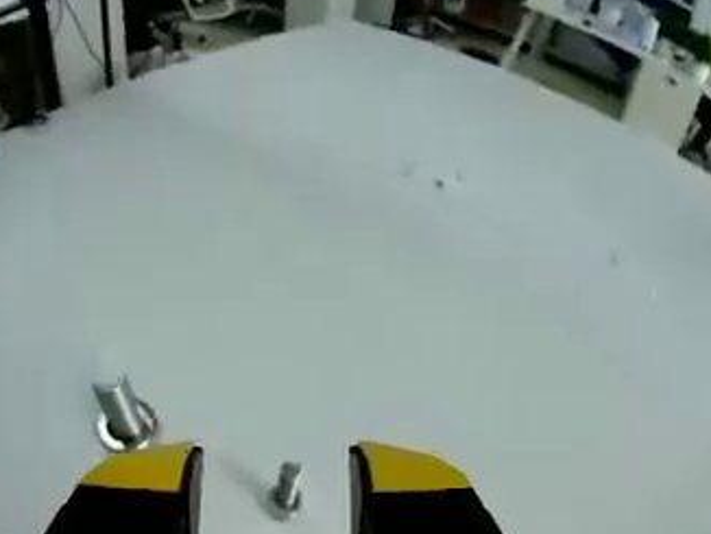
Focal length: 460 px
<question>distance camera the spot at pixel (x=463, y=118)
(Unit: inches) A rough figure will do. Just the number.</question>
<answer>26</answer>
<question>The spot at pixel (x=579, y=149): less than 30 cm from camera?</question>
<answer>no</answer>
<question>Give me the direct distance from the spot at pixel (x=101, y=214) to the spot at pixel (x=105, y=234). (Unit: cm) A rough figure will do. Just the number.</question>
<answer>3</answer>
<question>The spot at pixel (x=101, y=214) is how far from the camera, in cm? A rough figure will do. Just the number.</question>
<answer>38</answer>
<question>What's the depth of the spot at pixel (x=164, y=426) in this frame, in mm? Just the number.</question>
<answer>254</answer>
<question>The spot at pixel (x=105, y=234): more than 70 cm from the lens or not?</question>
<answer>no</answer>
